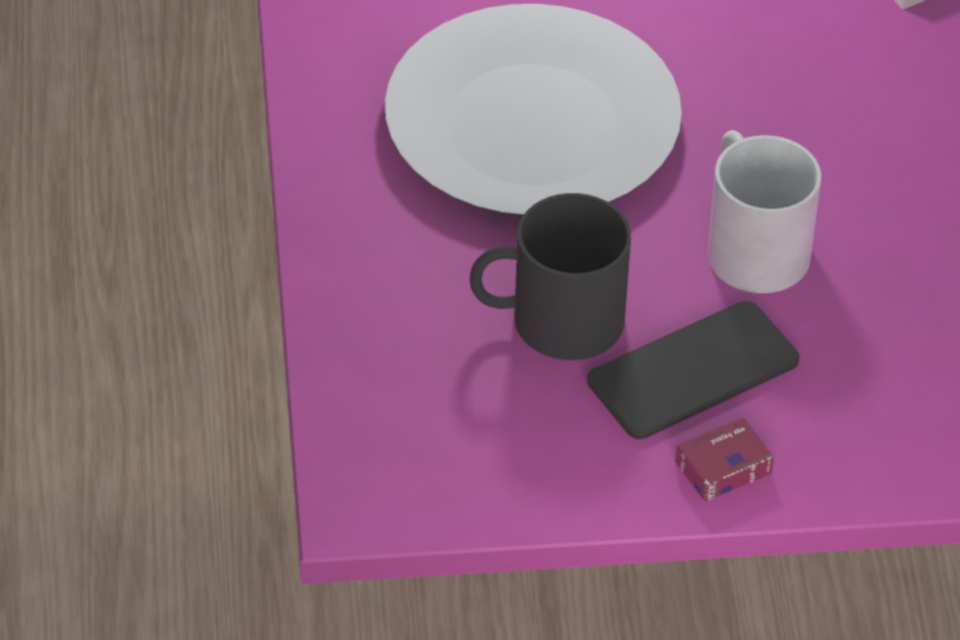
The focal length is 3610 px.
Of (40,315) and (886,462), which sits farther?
(40,315)

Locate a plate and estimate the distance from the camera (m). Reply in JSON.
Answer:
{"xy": [532, 107], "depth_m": 3.019}

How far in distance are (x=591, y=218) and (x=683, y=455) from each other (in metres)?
0.21

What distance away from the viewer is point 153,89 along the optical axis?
4082mm

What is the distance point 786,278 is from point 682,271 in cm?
8.5

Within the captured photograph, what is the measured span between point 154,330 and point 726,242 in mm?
1120

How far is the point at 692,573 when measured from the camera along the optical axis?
3.64 m

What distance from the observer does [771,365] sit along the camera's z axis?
9.284 feet

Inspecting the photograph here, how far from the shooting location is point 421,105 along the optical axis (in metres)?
3.01

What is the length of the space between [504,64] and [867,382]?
17.55 inches

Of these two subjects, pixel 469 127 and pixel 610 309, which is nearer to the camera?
pixel 610 309

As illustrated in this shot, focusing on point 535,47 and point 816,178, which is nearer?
point 816,178

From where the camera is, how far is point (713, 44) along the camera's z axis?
307.9cm

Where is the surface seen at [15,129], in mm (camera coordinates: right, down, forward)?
(-520, -213, 4036)

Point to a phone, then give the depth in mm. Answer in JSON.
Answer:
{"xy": [692, 369], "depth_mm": 2825}

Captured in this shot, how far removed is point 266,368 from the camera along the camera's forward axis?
381.1cm

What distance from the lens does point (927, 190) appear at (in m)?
2.97

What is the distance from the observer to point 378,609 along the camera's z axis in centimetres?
360.5

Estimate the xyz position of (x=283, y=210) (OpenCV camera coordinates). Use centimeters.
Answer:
(-16.0, -8.9, 294.1)
